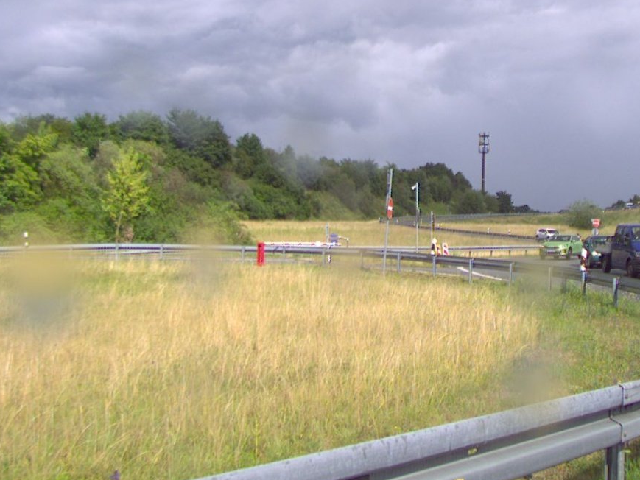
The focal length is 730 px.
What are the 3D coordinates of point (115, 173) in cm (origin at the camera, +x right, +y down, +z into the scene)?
(-1341, -423, 5012)

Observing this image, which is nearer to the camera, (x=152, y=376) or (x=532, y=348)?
(x=152, y=376)

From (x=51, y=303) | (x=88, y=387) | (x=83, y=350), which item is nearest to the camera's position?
(x=88, y=387)

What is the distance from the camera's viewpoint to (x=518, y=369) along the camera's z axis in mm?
9354

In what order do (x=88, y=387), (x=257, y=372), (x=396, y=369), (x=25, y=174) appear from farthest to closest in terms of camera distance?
(x=25, y=174), (x=257, y=372), (x=88, y=387), (x=396, y=369)

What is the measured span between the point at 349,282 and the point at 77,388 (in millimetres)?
15555

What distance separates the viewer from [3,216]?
4954 cm

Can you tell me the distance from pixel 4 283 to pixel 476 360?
820 inches

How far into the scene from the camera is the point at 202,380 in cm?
902

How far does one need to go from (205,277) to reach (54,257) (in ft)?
33.7

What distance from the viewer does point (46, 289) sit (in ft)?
80.4

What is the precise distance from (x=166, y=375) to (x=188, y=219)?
47.2 meters

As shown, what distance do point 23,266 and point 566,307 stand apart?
2252 centimetres

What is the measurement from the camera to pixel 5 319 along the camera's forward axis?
18.2 metres

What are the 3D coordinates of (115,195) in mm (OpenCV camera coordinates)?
(-13436, -2832, 50171)

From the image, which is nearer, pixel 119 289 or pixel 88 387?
pixel 88 387

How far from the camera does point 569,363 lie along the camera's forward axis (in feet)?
31.7

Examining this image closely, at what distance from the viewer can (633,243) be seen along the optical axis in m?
25.0

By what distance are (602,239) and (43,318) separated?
2088 cm

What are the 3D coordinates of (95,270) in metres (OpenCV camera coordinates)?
(-8.44, 1.14, 28.55)

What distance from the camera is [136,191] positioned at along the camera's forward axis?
164 feet

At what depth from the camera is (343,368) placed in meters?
9.37
